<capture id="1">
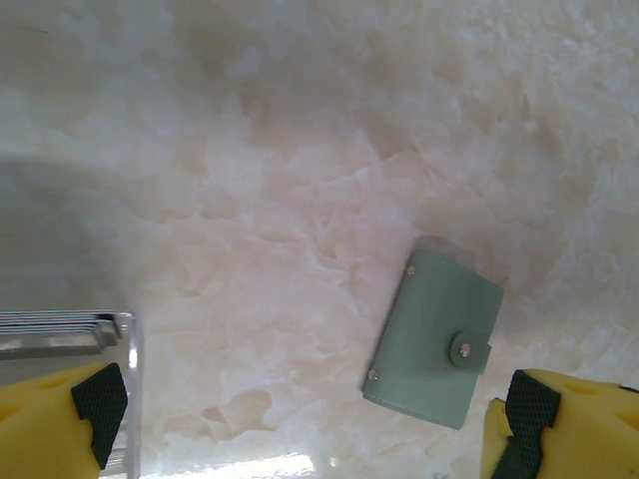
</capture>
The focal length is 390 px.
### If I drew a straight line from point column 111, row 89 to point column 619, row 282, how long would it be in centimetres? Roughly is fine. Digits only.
44

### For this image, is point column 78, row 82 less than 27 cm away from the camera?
yes

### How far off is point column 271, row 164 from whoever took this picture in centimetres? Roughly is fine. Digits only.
24

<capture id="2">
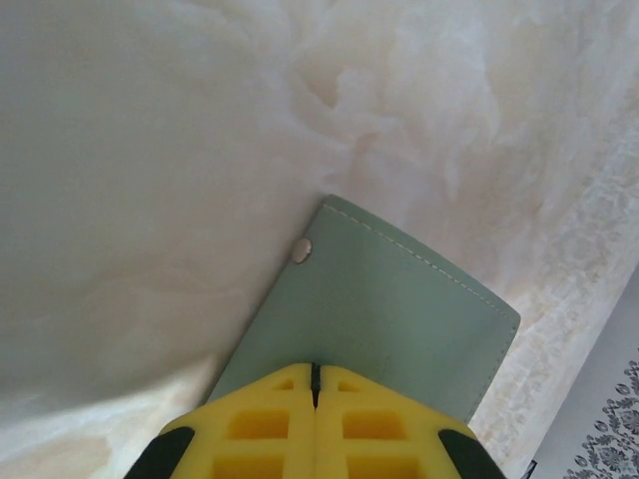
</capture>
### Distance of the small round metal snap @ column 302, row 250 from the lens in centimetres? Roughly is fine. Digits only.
10

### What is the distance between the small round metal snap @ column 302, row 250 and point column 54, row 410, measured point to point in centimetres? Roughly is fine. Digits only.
6

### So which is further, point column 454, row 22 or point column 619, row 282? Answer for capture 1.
point column 619, row 282

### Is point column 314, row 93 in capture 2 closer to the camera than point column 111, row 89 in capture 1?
yes

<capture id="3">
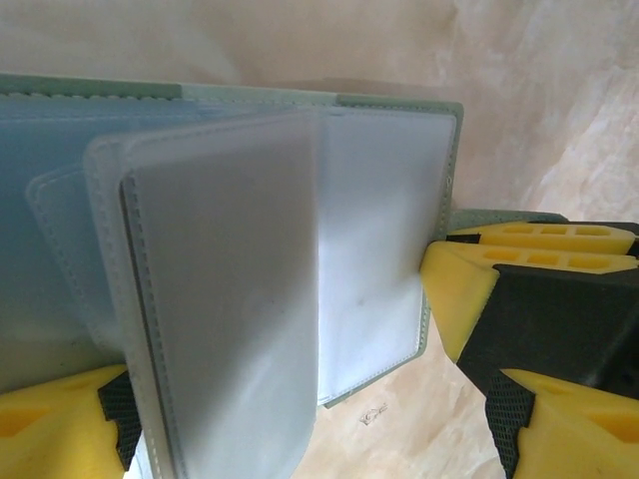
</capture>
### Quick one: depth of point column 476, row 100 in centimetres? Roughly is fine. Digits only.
15

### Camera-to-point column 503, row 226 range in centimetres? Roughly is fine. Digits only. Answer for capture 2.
18

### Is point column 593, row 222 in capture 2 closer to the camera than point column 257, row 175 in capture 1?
no

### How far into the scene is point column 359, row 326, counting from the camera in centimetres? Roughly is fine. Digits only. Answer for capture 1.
26

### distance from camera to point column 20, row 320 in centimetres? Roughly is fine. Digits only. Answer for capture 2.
7

